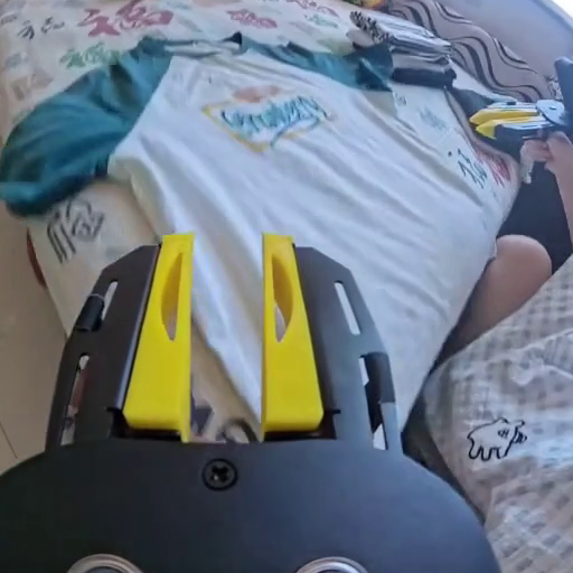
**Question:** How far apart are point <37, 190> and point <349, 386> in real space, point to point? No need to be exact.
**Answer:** roughly 32 centimeters

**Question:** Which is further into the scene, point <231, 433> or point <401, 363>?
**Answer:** Point <401, 363>, it's more distant.

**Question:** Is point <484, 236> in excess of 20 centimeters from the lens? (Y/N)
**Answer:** Y

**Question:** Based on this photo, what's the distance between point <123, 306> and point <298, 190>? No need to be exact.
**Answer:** That's roughly 31 centimeters.

